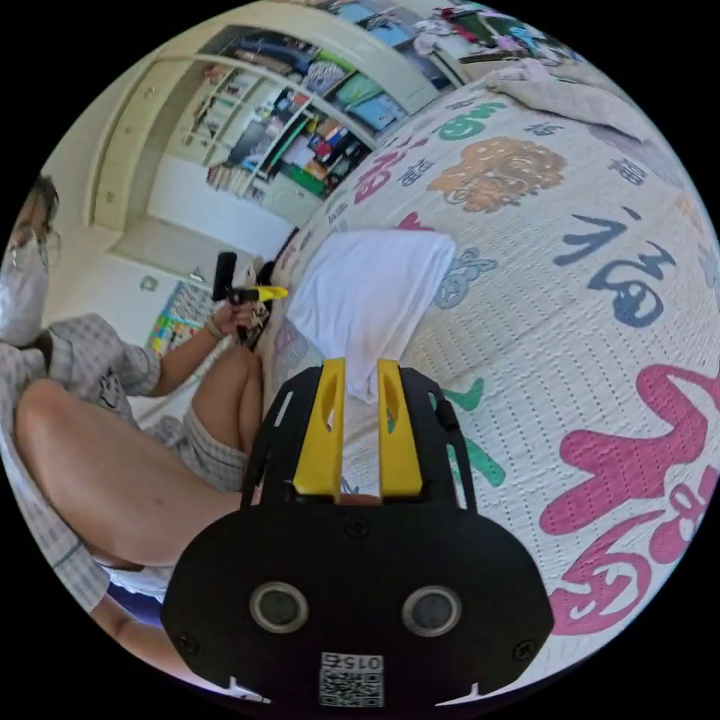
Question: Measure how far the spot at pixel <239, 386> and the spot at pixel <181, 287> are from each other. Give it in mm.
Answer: 1885

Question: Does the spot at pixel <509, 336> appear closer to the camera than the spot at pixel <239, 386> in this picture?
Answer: yep

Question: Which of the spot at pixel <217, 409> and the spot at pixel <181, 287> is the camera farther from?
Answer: spot at pixel <181, 287>

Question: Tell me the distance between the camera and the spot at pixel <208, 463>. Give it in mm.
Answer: 355

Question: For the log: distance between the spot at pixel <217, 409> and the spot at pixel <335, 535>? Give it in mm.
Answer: 491

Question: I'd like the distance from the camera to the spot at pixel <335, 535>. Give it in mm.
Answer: 42

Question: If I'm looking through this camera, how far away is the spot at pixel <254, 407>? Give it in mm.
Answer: 471

